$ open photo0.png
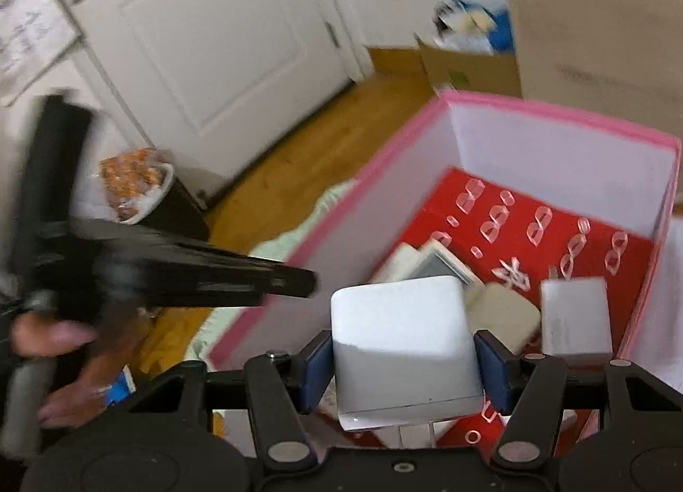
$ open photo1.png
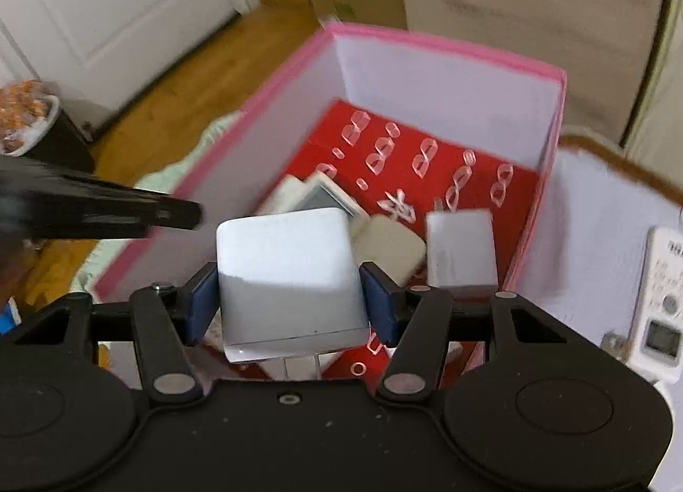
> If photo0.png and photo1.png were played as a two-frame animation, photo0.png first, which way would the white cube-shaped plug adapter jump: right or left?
Left
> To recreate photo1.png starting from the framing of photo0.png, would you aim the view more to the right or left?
Right
